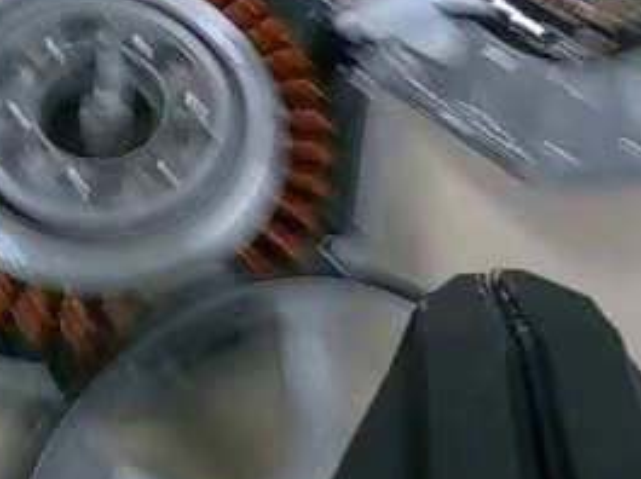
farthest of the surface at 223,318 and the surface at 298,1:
The surface at 298,1.
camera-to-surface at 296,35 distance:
17.6 centimeters.
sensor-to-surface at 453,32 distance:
16.1 centimeters.
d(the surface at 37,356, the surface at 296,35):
7.4 centimeters.
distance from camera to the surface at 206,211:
15.6 centimeters.
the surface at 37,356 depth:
14.3 centimeters.
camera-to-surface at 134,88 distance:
16.0 centimeters.
